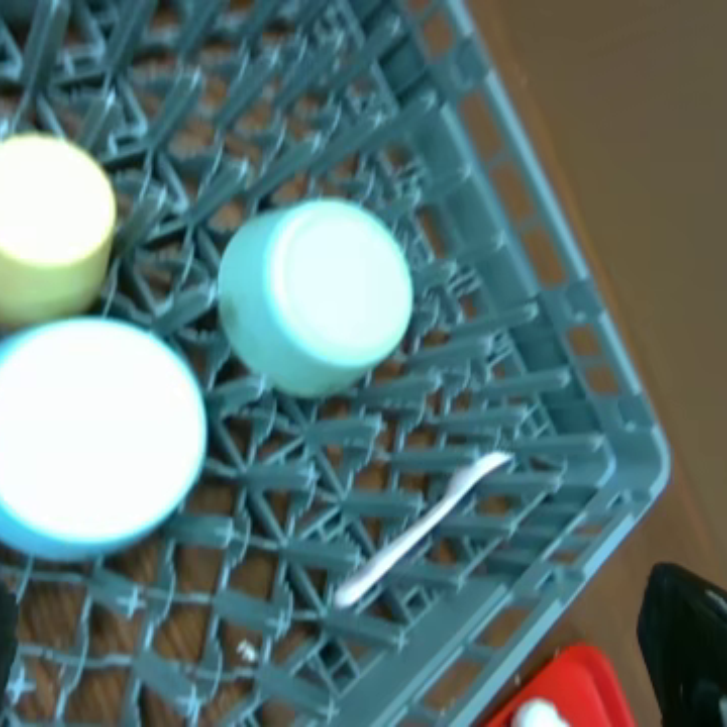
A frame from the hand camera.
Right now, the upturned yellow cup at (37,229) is 23.7 cm from the gripper tips.
